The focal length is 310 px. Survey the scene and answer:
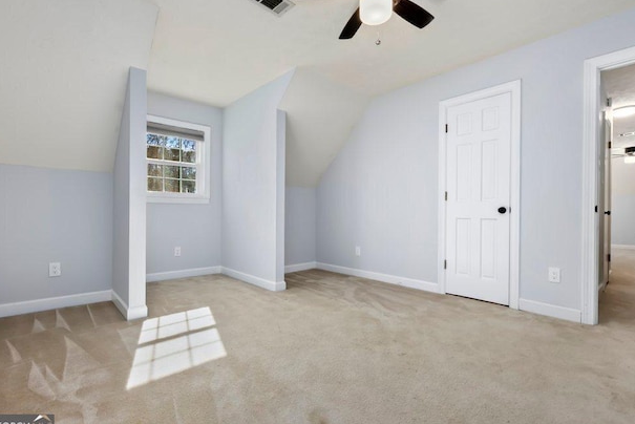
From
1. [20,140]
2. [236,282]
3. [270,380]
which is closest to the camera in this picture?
[270,380]

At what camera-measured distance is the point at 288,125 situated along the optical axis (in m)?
4.02

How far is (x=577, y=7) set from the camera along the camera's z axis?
2331 millimetres

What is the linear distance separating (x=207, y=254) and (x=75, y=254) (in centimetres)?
162

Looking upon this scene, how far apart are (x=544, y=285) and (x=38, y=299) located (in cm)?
465

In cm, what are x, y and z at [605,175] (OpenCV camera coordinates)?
(330, -42, 353)

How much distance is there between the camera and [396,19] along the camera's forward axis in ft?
8.24

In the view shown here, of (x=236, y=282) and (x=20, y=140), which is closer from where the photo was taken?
(x=20, y=140)

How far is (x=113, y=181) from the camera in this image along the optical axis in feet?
11.2

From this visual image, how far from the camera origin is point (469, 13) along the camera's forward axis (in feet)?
7.91

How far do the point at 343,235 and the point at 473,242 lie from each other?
191cm

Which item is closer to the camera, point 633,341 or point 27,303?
point 633,341

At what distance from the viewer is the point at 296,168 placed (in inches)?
183

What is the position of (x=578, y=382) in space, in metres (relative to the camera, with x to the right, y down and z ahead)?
(1.43, 0.93, 1.68)

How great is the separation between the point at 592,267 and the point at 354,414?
237 centimetres

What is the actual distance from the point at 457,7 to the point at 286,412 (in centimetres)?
289

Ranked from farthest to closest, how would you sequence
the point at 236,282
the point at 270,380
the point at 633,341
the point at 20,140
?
1. the point at 236,282
2. the point at 20,140
3. the point at 633,341
4. the point at 270,380

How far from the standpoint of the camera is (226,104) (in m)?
4.48

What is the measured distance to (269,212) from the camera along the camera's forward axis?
3740 millimetres

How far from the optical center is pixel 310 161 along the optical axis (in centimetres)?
466

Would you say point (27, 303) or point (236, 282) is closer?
point (27, 303)

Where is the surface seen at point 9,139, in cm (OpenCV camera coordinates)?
(-266, -63, 276)

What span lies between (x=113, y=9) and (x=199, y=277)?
311 cm
